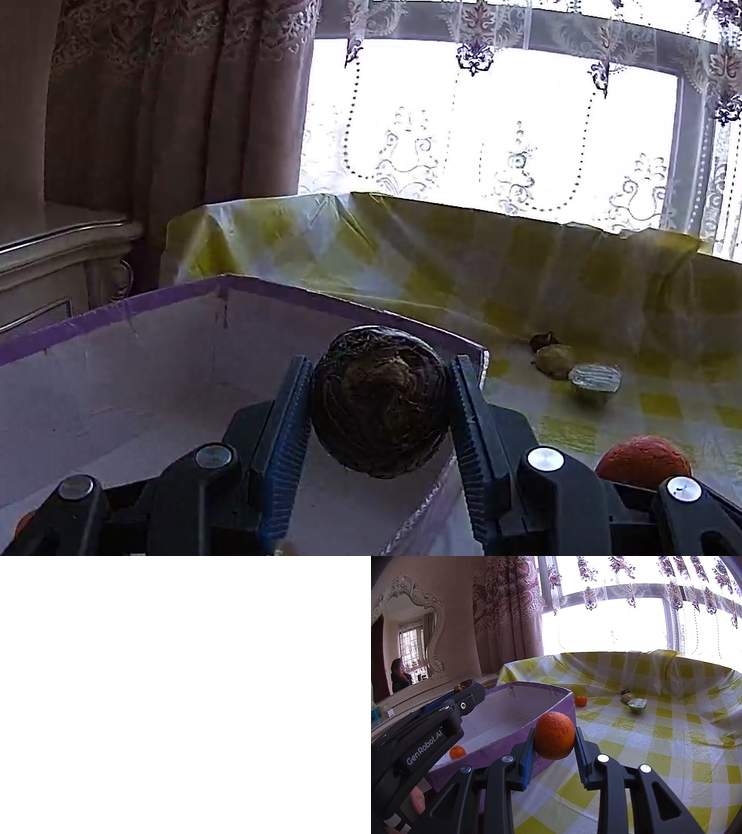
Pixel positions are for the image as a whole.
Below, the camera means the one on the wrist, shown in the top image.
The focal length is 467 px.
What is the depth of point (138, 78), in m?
0.64
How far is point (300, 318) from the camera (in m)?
0.39
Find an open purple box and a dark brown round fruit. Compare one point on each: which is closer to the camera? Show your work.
Open purple box: at (78, 336), depth ~ 27.7 cm
Dark brown round fruit: at (380, 401), depth ~ 10.5 cm
Compare the depths: 10.5 < 27.7
Answer: dark brown round fruit
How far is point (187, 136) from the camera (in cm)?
58.4
